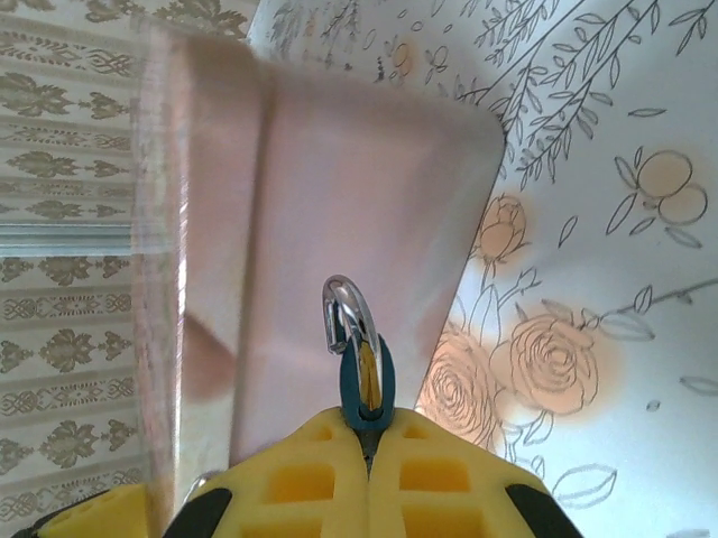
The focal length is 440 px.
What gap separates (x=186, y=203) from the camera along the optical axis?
0.291 ft

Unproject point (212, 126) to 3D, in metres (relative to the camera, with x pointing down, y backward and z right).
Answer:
(-0.027, -0.084, -0.029)

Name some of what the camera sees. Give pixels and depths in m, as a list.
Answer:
- padlock (366,392): 0.086 m
- tin (337,168): 0.103 m

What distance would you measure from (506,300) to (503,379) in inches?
0.93

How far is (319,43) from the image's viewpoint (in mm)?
228

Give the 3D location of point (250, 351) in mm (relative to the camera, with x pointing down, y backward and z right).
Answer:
(22, -114, -29)

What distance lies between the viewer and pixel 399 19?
168mm

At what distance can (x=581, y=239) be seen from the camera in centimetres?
10.7

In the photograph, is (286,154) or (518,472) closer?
(518,472)

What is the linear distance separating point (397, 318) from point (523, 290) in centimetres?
3.9

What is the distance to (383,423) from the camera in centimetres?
8.5

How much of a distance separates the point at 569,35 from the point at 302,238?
8.3 centimetres

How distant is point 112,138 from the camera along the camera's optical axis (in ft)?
1.65

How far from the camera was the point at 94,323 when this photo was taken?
0.72 meters

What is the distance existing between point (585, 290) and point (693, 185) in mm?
32

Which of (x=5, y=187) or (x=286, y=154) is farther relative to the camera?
(x=5, y=187)

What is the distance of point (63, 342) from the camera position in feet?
2.26
